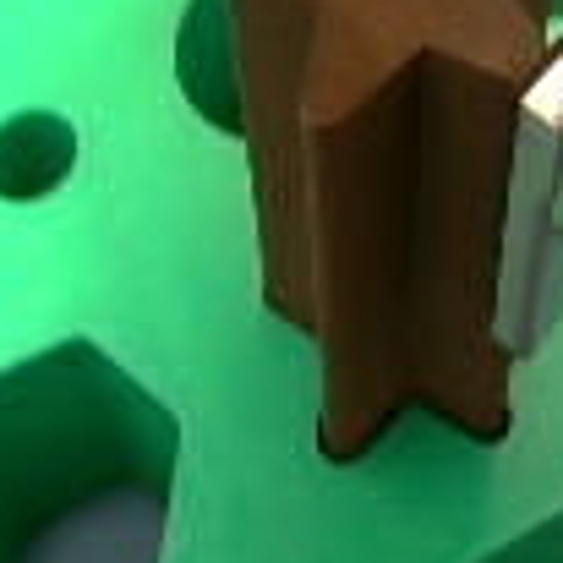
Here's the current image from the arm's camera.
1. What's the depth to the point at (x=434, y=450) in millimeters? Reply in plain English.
About 163 mm.
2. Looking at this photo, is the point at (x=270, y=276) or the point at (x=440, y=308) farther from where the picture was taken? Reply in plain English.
The point at (x=270, y=276) is farther.
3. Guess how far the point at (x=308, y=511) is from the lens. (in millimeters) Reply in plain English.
That's 159 mm.
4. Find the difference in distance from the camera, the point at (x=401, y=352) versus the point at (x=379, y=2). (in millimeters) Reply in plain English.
Estimated 29 mm.
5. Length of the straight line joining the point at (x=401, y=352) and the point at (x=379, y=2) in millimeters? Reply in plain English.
Best guess: 51 mm.
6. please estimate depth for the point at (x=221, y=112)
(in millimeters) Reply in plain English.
About 253 mm from the camera.
